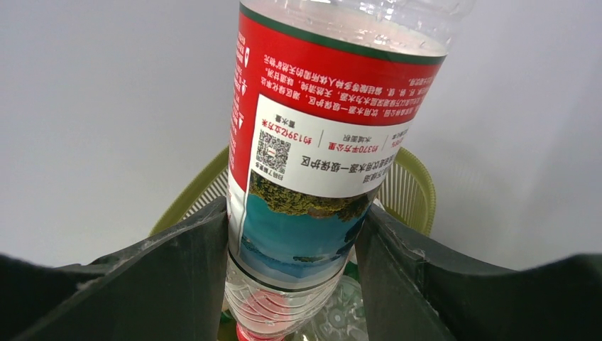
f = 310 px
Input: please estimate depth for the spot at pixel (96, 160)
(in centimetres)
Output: Looking through the camera, the spot at pixel (96, 160) is about 47.0 centimetres away.
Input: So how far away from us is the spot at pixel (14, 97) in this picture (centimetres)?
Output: The spot at pixel (14, 97) lies at roughly 38.5 centimetres from the camera.
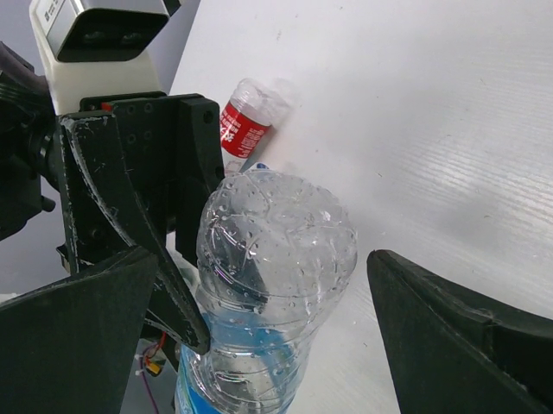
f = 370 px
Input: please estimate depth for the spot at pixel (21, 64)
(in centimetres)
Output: Looking through the camera, the spot at pixel (21, 64) is about 20.7 centimetres away.
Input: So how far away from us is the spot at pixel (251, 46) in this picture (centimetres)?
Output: The spot at pixel (251, 46) lies at roughly 56.0 centimetres from the camera.
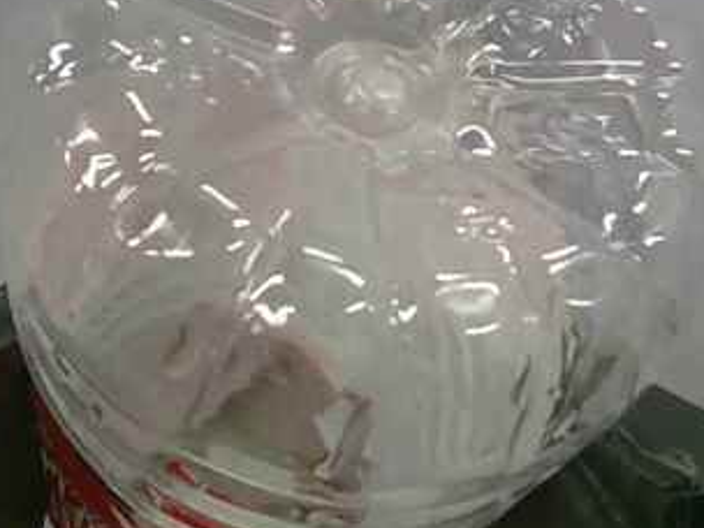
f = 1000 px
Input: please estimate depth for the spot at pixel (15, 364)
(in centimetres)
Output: Looking through the camera, the spot at pixel (15, 364) is about 11.9 centimetres away.
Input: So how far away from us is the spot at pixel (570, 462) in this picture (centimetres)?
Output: The spot at pixel (570, 462) lies at roughly 10.4 centimetres from the camera.
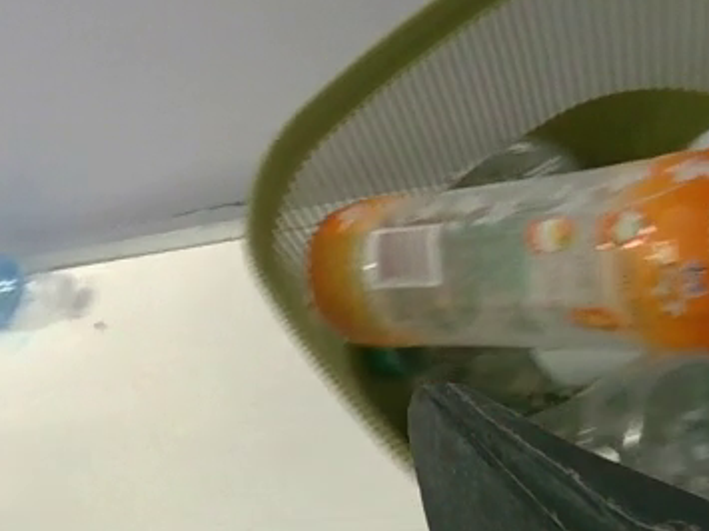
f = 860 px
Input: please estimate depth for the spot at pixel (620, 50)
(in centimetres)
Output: Looking through the camera, the spot at pixel (620, 50) is about 45.1 centimetres away.
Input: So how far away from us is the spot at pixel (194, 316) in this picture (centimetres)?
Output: The spot at pixel (194, 316) lies at roughly 72.0 centimetres from the camera.
